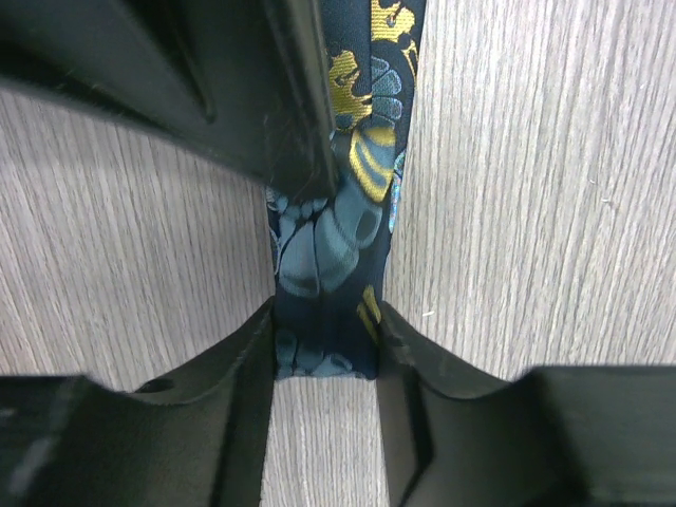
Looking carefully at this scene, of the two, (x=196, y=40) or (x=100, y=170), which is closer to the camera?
(x=196, y=40)

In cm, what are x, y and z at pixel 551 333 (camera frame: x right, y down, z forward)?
(8.0, 2.9, 15.6)

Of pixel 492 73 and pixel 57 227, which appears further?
pixel 57 227

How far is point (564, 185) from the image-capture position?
0.440 feet

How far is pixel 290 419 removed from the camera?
0.173 meters

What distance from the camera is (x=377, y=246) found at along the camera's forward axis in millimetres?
113

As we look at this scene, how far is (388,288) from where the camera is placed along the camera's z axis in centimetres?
14.9

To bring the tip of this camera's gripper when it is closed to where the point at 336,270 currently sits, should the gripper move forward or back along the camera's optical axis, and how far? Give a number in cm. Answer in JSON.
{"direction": "back", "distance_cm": 3.6}

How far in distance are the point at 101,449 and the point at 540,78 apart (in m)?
0.137

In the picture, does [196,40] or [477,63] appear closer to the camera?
[196,40]

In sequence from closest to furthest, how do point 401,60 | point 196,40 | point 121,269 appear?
point 196,40 → point 401,60 → point 121,269

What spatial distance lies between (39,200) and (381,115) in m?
0.118

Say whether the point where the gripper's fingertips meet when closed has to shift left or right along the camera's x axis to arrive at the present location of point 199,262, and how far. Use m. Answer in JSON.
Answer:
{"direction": "left", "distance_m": 0.046}

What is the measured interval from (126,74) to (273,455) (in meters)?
0.162

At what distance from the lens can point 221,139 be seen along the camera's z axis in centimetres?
9.2

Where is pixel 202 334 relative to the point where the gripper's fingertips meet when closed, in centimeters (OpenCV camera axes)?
(-4.9, 1.2, 0.9)

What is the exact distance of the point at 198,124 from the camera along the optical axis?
3.39 inches

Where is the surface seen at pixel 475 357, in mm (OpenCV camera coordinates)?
(53, 39, 160)

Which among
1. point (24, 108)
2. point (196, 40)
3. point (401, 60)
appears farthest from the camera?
point (24, 108)

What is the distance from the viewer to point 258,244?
0.144 meters

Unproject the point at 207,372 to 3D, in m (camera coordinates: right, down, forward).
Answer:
(-0.026, 0.023, 0.082)

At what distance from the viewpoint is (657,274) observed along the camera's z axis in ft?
0.478

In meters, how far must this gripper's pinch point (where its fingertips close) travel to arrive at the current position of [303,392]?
0.043

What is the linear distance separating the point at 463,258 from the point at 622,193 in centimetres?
5.5

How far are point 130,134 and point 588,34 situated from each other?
0.140 m

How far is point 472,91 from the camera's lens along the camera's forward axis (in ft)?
0.406

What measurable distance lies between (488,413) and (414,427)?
0.032 metres
